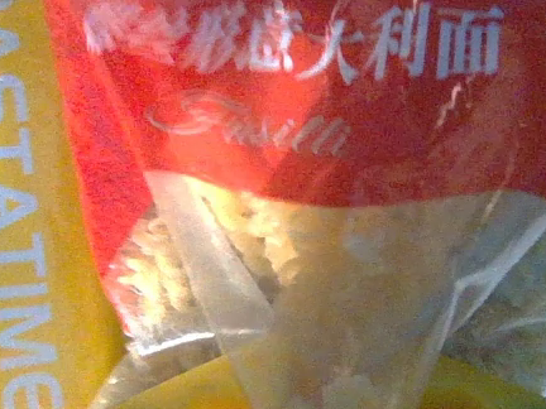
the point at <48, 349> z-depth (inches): 6.0
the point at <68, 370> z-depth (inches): 6.0
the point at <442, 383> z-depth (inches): 2.8
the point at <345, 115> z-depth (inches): 3.6
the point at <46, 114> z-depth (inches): 5.7
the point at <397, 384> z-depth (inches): 2.8
